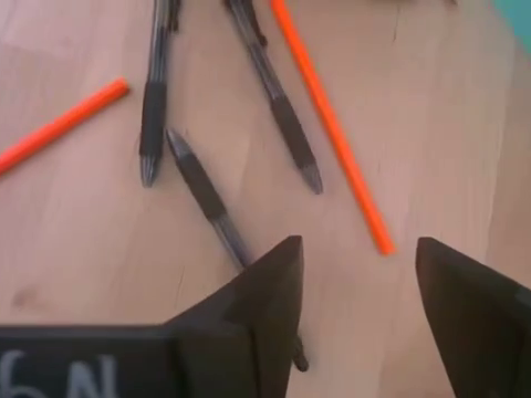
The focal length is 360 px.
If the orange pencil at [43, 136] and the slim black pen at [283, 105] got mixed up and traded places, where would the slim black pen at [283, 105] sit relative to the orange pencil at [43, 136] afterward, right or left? left
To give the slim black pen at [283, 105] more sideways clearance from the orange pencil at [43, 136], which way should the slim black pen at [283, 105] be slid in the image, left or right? right
